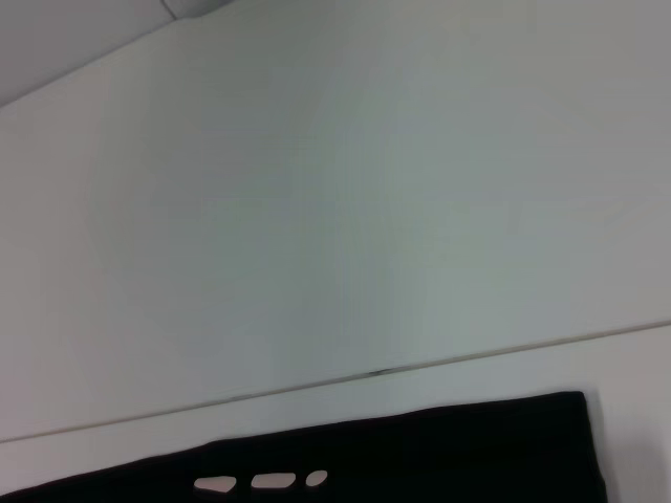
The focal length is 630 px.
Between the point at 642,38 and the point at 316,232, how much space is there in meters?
0.283

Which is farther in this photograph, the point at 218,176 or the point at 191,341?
the point at 218,176

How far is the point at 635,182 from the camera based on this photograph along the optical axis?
1.319ft

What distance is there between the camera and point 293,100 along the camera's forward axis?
650 mm

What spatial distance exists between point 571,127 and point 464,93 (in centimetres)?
10.6

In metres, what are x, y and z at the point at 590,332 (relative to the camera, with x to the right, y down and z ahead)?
(0.140, 0.045, 0.362)

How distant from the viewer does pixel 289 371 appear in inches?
17.74

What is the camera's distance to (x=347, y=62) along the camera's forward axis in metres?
0.641

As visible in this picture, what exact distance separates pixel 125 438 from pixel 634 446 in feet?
1.182

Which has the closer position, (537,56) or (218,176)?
(537,56)

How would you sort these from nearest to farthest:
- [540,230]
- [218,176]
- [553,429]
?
[553,429] → [540,230] → [218,176]

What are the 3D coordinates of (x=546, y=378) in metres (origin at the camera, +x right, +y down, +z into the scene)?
(0.115, 0.071, 0.359)

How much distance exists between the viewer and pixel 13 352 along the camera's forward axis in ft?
2.086

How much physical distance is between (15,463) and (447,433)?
0.384 metres

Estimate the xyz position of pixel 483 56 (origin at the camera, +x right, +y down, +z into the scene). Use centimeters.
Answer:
(12.0, -16.7, 54.3)

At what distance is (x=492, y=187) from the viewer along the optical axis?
45.6 centimetres

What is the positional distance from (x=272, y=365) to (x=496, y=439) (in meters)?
0.177

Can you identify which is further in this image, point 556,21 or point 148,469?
point 556,21

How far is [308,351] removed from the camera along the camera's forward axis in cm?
45.3

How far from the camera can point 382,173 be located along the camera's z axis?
521 millimetres

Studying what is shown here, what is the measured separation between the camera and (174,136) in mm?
724

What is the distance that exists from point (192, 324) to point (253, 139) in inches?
8.31

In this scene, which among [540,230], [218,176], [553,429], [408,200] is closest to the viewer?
[553,429]
